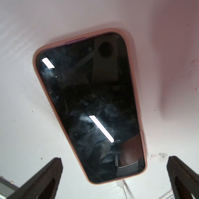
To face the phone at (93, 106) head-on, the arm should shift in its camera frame up.
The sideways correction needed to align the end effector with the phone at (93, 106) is 20 mm to the left.
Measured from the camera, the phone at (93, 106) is 102 mm away.
